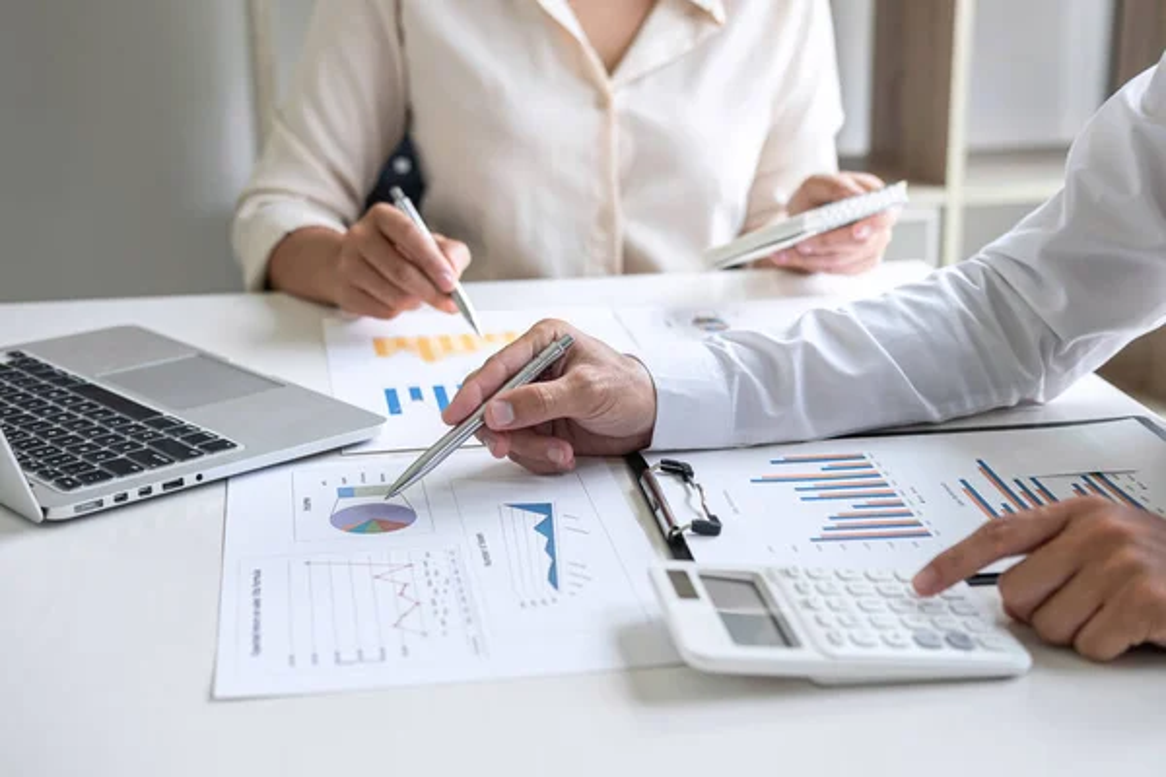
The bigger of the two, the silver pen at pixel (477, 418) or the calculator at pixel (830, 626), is the calculator.
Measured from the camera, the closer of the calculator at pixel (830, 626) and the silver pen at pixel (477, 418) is the calculator.
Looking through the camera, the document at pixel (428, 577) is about 4.0 feet away.
